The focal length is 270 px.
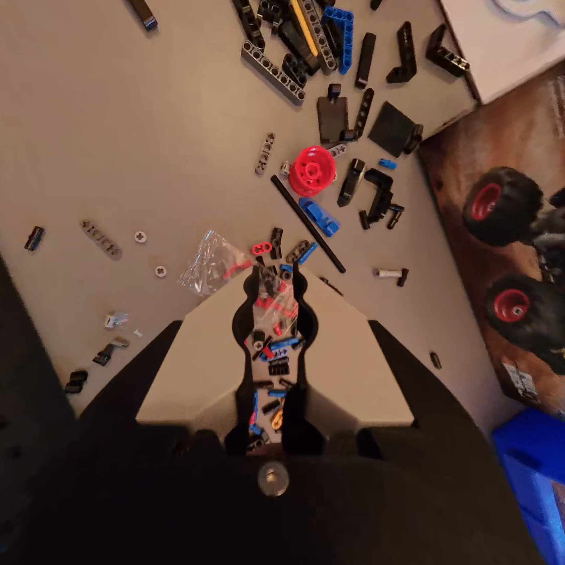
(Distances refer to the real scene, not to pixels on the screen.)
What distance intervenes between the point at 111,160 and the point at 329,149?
0.158 m

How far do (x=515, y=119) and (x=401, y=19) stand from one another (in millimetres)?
140

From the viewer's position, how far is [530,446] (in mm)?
241

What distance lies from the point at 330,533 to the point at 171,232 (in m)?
0.193

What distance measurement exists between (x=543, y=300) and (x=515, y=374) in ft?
0.311

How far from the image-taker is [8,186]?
169 mm

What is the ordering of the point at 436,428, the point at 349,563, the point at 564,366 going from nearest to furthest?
1. the point at 349,563
2. the point at 436,428
3. the point at 564,366

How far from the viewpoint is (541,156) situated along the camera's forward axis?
16.2 cm

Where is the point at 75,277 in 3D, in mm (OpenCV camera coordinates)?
(-142, -3, 180)

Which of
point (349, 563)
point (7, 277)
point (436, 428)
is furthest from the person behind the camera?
point (7, 277)

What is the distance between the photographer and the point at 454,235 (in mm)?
239

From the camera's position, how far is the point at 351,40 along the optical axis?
8.34 inches

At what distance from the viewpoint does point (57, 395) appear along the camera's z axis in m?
0.172

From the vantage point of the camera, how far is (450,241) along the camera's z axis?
25.0 cm

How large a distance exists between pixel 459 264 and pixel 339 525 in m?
0.262

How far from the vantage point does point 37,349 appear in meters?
0.170

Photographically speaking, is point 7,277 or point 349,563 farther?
point 7,277

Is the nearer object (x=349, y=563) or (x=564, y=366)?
(x=349, y=563)

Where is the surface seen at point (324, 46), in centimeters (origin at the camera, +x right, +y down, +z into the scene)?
(3.1, -17.5, 20.8)

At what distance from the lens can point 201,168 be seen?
0.649ft

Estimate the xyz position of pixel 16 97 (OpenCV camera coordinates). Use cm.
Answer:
(-16.7, -11.5, 16.9)

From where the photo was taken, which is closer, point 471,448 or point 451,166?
point 471,448

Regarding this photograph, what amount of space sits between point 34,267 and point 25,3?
6.37 inches
